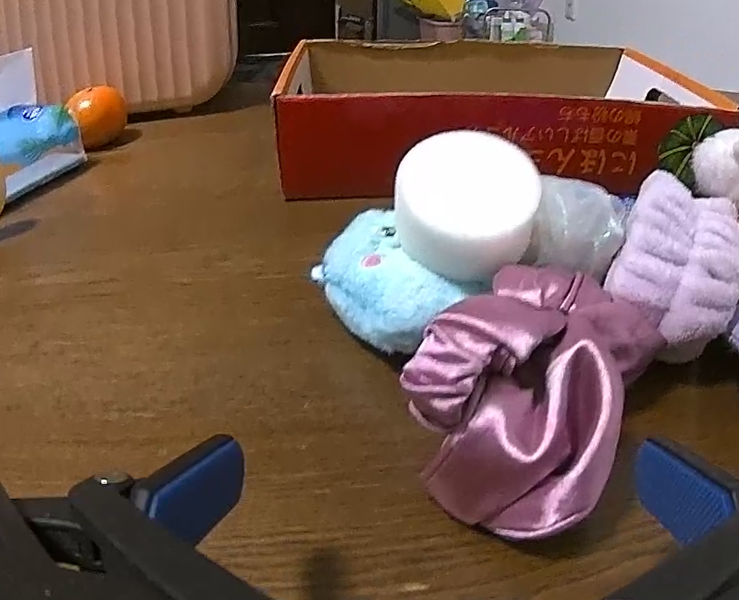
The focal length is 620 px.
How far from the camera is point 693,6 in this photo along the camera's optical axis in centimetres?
113.8

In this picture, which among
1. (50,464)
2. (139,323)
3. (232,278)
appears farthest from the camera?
(232,278)

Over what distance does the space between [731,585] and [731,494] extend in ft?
0.113

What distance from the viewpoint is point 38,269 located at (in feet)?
1.112

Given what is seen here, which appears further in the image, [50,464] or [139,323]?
[139,323]

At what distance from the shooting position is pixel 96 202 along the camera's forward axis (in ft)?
1.375

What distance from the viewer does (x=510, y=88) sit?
57.9cm

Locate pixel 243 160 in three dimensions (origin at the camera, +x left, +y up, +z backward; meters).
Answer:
(0.101, 0.109, -0.473)

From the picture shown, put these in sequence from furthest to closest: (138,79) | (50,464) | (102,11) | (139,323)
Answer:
(138,79) > (102,11) > (139,323) > (50,464)

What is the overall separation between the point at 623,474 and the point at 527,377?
6.0cm

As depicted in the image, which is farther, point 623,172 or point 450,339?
point 623,172

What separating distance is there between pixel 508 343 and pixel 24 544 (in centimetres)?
13.5

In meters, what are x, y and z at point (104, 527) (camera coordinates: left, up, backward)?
(0.040, -0.033, -0.081)

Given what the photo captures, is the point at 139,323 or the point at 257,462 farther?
the point at 139,323

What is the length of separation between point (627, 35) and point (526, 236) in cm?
155.0

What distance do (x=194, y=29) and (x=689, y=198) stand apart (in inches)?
19.19

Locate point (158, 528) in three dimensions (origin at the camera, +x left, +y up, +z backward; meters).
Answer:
(0.031, -0.033, -0.082)

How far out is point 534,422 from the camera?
0.578 ft

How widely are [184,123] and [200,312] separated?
344mm

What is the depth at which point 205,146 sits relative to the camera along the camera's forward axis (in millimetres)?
508

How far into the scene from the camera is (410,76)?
57.2cm

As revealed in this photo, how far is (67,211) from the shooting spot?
40.9cm

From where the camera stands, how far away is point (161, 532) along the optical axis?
0.081 metres
